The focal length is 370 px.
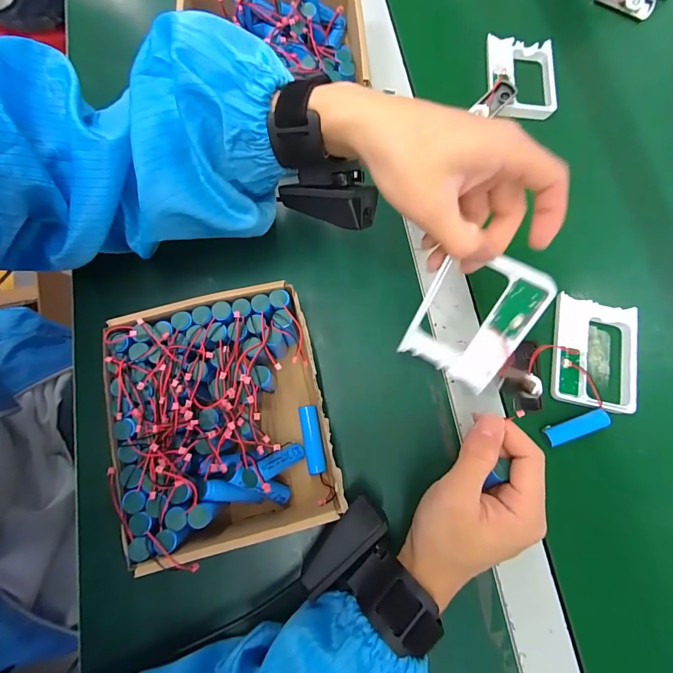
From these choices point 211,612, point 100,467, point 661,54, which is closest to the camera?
point 211,612

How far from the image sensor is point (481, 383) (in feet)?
0.879

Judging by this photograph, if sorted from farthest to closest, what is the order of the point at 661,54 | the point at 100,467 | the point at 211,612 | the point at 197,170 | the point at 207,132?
the point at 661,54 → the point at 100,467 → the point at 211,612 → the point at 197,170 → the point at 207,132

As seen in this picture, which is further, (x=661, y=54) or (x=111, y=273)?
(x=661, y=54)

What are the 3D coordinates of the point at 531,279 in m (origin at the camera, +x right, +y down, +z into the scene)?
(0.118, -0.035, 0.226)

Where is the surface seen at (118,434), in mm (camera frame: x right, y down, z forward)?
(-143, 63, 246)

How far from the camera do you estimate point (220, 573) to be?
0.292 m

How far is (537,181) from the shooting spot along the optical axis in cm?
20.5

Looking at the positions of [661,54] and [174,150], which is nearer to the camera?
[174,150]

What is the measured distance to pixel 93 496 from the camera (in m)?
0.310

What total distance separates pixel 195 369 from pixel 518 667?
30.9cm

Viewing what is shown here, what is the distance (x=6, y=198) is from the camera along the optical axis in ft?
0.733

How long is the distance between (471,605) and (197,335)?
282 mm

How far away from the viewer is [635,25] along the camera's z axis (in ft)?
1.391

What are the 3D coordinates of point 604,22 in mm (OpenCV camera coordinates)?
(311, -365, 429)

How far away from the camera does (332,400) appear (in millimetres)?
321

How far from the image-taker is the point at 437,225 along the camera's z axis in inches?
8.07

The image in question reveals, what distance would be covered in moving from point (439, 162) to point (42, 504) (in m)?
0.418

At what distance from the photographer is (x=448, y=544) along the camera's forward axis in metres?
0.223

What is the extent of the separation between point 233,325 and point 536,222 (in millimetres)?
207

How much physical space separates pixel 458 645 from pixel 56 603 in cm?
36.7

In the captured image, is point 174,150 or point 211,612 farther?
point 211,612

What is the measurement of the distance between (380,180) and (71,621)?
488 millimetres
